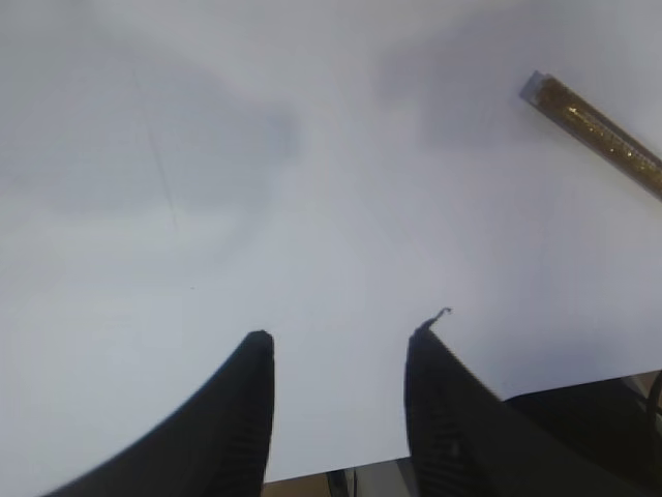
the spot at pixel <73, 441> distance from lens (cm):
26
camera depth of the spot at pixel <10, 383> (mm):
253
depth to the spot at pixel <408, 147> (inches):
10
